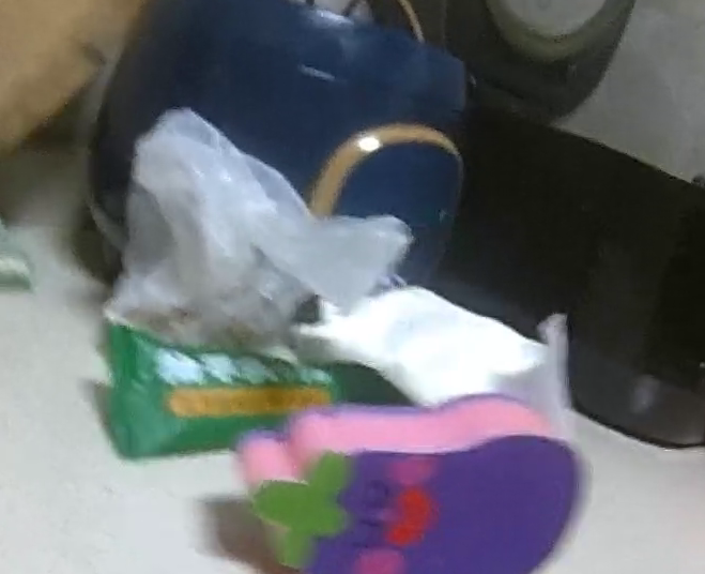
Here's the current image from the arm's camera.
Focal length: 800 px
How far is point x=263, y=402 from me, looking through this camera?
approximately 317 millimetres

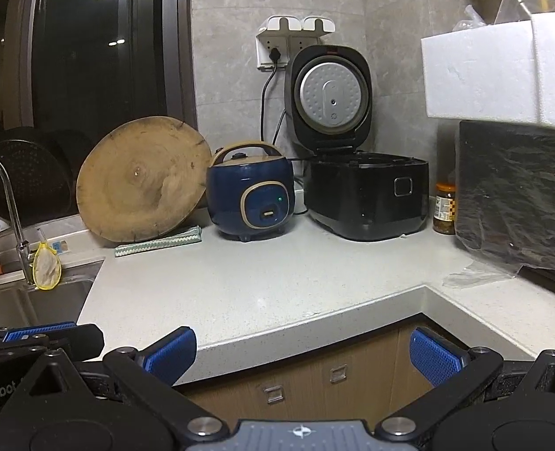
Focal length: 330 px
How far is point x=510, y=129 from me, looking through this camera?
approximately 402 millimetres

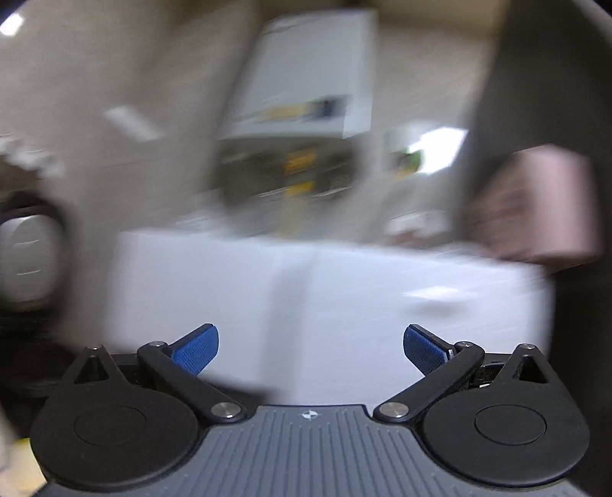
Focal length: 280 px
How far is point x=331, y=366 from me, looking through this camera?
approximately 266 millimetres

